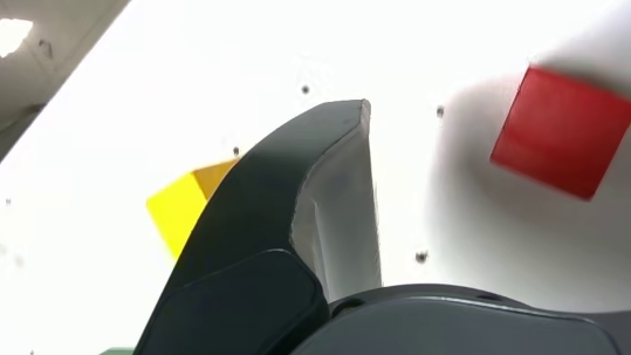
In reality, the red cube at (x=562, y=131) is 4.2 centimetres wide.
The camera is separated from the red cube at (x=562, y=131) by 17.7 centimetres.
